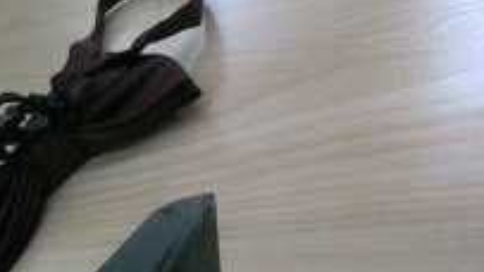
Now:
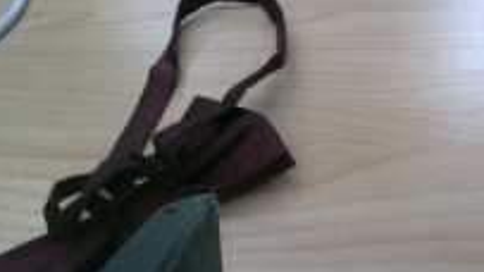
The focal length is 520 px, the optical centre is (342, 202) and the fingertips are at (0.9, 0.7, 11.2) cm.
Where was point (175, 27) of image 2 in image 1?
[99, 12]
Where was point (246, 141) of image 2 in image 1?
[151, 81]
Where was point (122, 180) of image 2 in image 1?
[8, 113]
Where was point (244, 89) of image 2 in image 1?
[153, 40]
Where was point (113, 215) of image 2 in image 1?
[10, 156]
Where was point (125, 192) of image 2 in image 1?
[13, 126]
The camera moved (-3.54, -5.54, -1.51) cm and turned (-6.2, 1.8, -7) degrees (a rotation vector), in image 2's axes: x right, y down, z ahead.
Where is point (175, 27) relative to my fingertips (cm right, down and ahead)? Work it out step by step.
In image 1: (99, 12)
Lens distortion: small
Corrected for the turn = (99, 12) rotated by (6.2, -1.8, 7) degrees = (96, -90)
Parallax in y = -90 - 27 = -117 px
Pixels from centre = -90 - 202 = -292 px
Depth = (focal length * move down - pixels from centre * move ahead) / parallax = (520 * (-5.54) - (-292) * (-1.51)) / (-117) = (-2880.8 - 440.92) / (-117) = -3321.72 / (-117) = 28.4 cm
Right of the camera = (x - centre x) * depth / focal length = (175 - 342) * 28.4 / 520 = -9.1 cm
Down from the camera = (y - centre y) * depth / focal length = (27 - 202) * 28.4 / 520 = -9.6 cm
From the fingertips = (right, down, depth) - fingertips = (-9.1, -9.6, 28.4) - (0.9, 0.7, 11.2) = (-10.0, -10.3, 17.2) cm
Between the fingers? no
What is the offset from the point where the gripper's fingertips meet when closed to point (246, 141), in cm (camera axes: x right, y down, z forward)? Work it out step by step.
In image 1: (151, 81)
Lens distortion: small
Corrected for the turn = (151, 81) rotated by (6.2, -1.8, 7) degrees = (146, -7)
Parallax in y = -7 - 141 = -148 px
Pixels from centre = -7 - 202 = -209 px
Depth = (focal length * move down - pixels from centre * move ahead) / parallax = (520 * (-5.54) - (-209) * (-1.51)) / (-148) = (-2880.8 - 315.59) / (-148) = -3196.39 / (-148) = 21.6 cm
Right of the camera = (x - centre x) * depth / focal length = (246 - 342) * 21.6 / 520 = -4.0 cm
Down from the camera = (y - centre y) * depth / focal length = (141 - 202) * 21.6 / 520 = -2.5 cm
From the fingertips = (right, down, depth) - fingertips = (-4.0, -2.5, 21.6) - (0.9, 0.7, 11.2) = (-4.9, -3.2, 10.4) cm
Between the fingers? no
